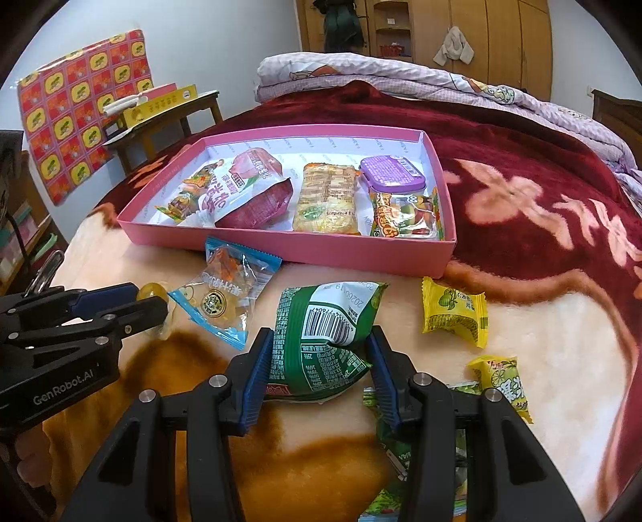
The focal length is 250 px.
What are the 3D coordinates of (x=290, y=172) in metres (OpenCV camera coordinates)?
(-0.032, -0.096, 0.229)

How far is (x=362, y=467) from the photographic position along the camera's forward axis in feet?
0.267

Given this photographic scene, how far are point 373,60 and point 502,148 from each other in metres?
0.695

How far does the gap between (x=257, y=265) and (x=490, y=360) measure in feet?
0.459

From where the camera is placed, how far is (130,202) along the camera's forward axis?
0.603ft

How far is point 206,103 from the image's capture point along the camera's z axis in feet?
3.353

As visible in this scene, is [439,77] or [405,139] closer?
[405,139]

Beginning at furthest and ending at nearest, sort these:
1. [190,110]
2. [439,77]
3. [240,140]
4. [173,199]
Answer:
[190,110] → [439,77] → [240,140] → [173,199]

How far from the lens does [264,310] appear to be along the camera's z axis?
13.8 cm

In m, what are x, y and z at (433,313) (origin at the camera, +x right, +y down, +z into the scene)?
(0.054, 0.021, 0.111)

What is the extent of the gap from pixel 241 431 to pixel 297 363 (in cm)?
3.6

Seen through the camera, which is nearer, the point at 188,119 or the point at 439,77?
the point at 439,77

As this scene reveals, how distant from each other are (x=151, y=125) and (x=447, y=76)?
4.112 ft

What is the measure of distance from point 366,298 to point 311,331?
0.029m

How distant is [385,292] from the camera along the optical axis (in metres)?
0.138

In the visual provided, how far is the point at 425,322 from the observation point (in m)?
0.110

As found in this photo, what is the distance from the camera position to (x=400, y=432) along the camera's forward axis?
6.1 cm

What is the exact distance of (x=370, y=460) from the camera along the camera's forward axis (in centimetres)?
8.3

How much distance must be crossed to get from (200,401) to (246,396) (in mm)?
15

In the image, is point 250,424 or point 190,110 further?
point 190,110

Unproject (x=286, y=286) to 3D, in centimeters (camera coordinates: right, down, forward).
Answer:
(-2.2, 1.0, 14.8)

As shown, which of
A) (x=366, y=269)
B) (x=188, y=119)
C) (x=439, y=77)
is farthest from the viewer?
(x=188, y=119)

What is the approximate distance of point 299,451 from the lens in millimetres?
89
